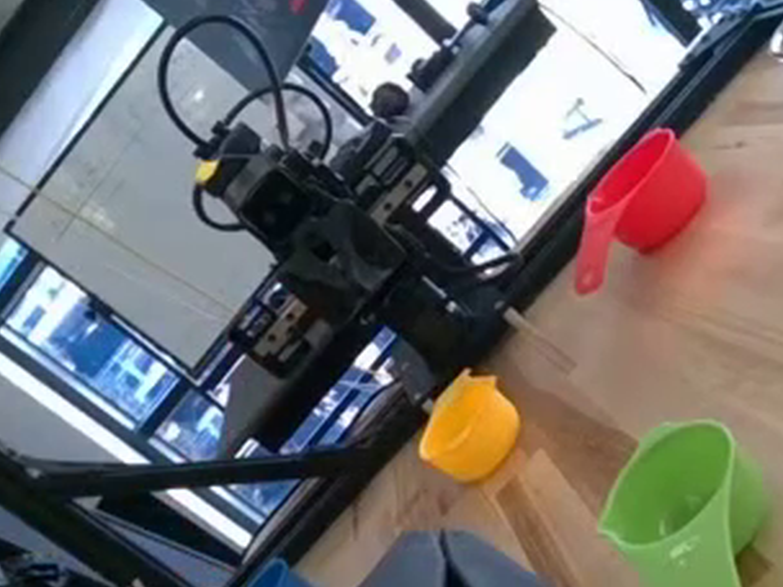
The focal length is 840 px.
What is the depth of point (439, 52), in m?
1.301
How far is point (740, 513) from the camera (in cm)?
33.0
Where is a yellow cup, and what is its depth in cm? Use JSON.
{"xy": [467, 441], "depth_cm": 57.9}
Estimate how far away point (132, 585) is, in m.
0.809
